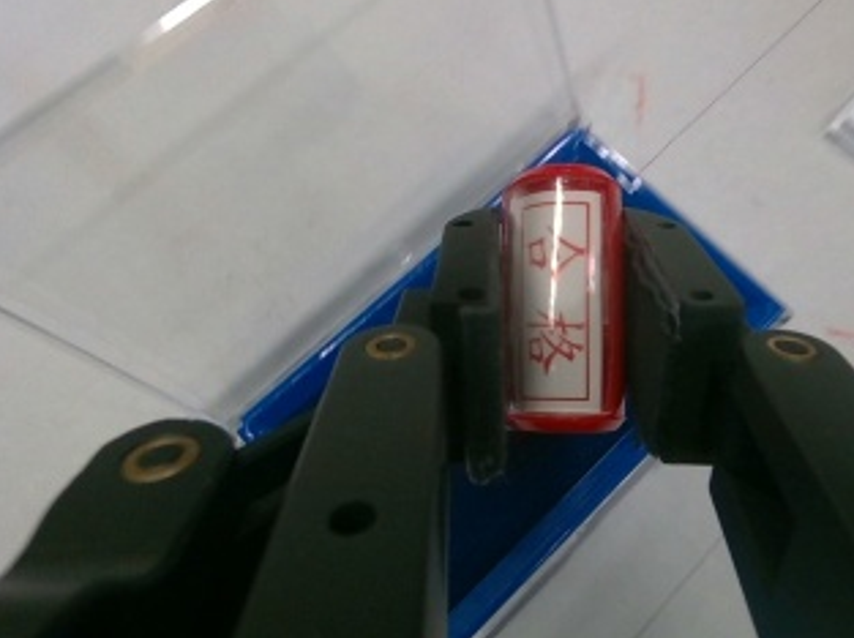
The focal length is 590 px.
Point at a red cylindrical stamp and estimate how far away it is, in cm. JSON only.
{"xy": [563, 200], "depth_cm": 10.4}
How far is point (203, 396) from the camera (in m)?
0.175
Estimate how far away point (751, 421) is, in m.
0.074
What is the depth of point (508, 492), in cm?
15.4
